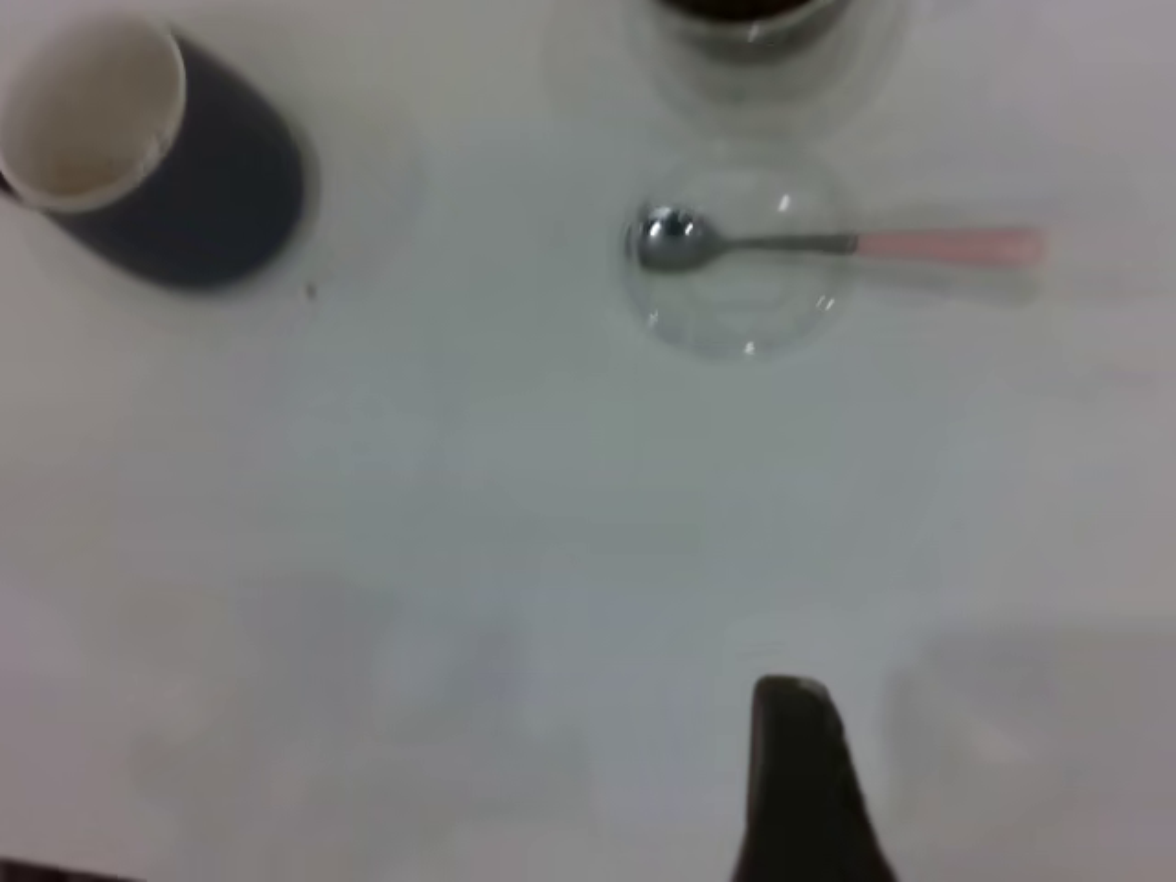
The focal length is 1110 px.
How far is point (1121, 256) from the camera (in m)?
0.398
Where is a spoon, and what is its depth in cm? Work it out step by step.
Pixel: (675, 239)
Endpoints: (633, 239), (1044, 239)
Size in the image = 1044 - 633 = 411 px
Real size ≈ 14.9 cm
Depth = focal length × real size / size in the image = 1110 × 14.9 / 411 = 40.2 cm
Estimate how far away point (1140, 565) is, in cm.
37.6
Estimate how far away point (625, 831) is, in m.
0.398
